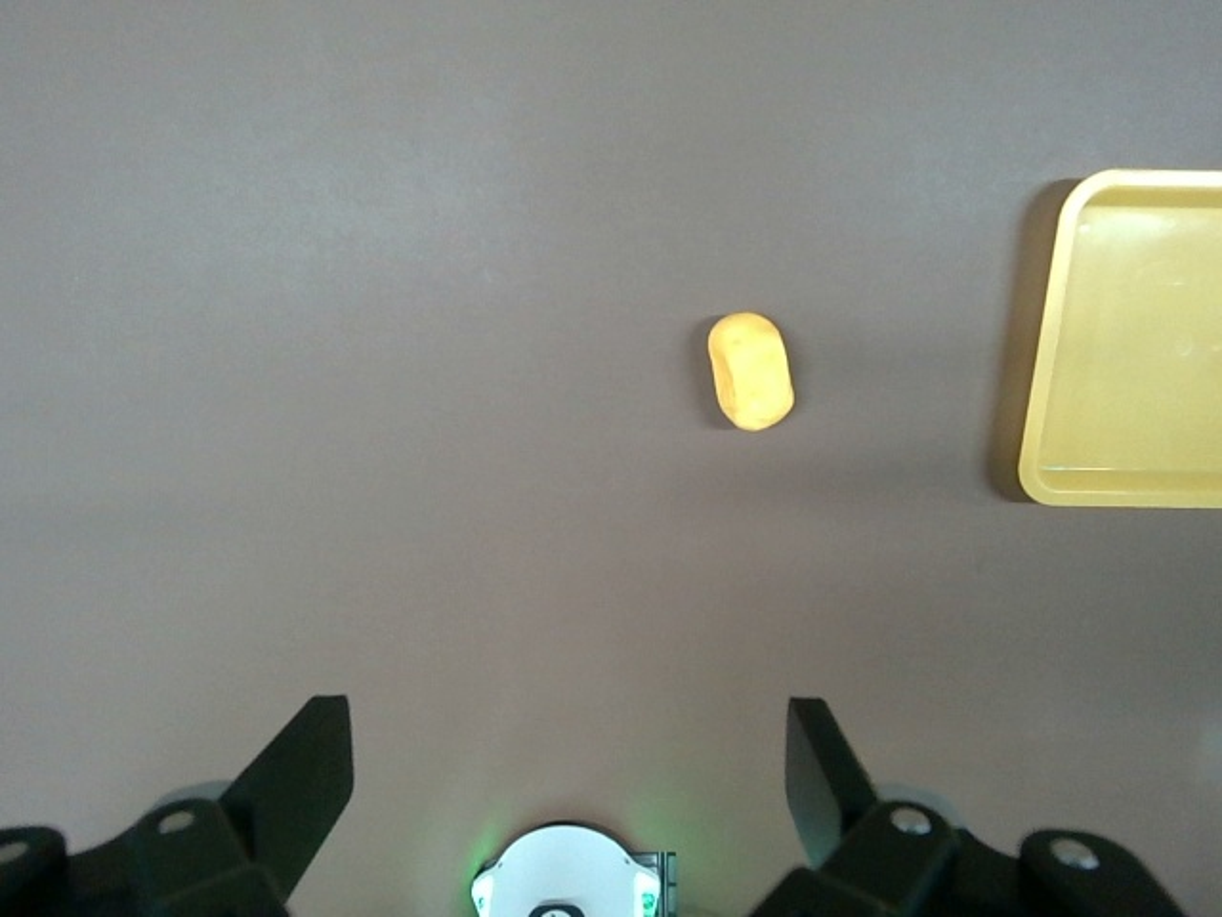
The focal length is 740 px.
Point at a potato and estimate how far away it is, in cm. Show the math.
Location: (755, 373)
Opposite edges: (740, 312), (761, 428)
Apparent size = sqrt((761 - 740)^2 + (428 - 312)^2) = 118 px
Real size: about 9.2 cm
Distance from the camera = focal length * real size / apparent size = 740 * 9.2 / 118 = 57.7 cm
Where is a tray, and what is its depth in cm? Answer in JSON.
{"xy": [1117, 478], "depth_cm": 62.6}
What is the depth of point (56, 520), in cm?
65.7
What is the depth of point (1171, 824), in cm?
71.0
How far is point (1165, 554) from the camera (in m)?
0.643
